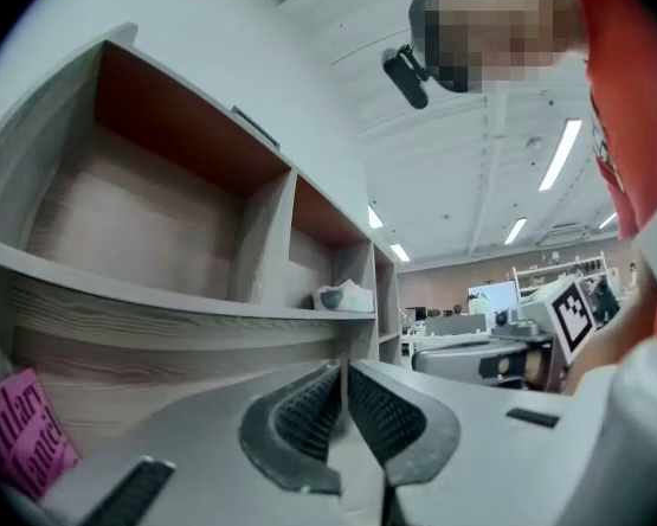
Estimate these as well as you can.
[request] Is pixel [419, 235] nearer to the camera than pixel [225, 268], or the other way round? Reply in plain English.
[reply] Pixel [225, 268] is nearer.
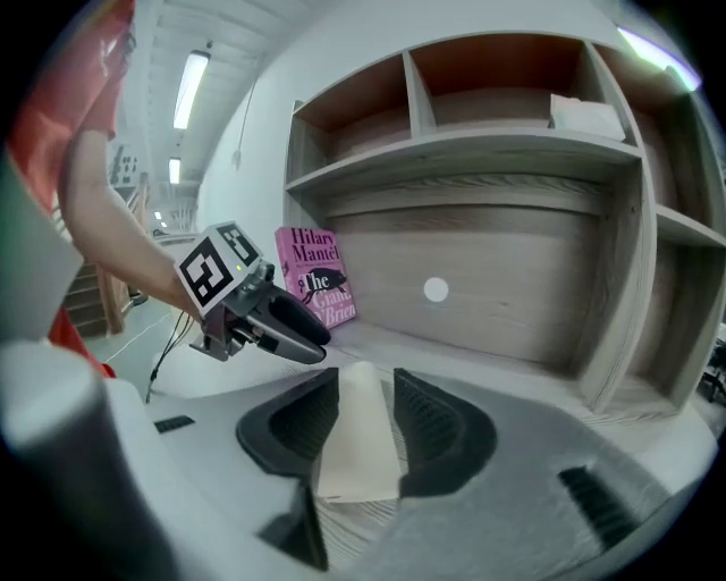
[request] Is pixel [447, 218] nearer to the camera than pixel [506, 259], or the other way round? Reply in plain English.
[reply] Pixel [506, 259] is nearer.
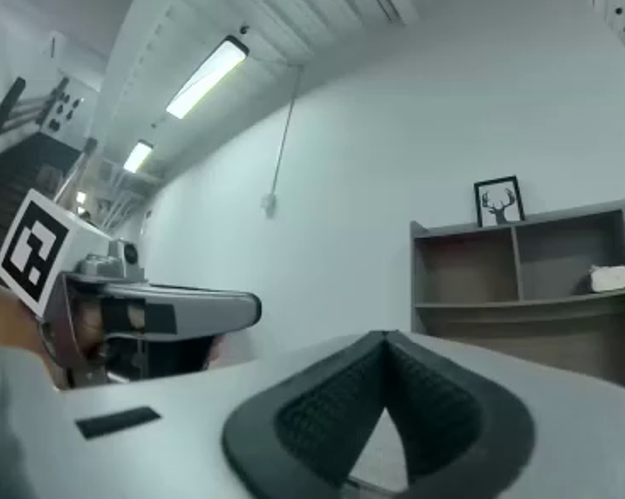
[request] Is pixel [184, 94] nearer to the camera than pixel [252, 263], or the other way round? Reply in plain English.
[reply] Pixel [252, 263] is nearer.
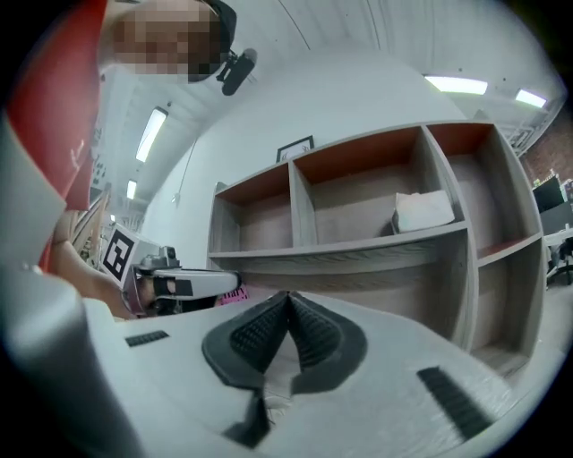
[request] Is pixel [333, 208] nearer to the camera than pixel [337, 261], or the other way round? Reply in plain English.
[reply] Pixel [337, 261] is nearer.
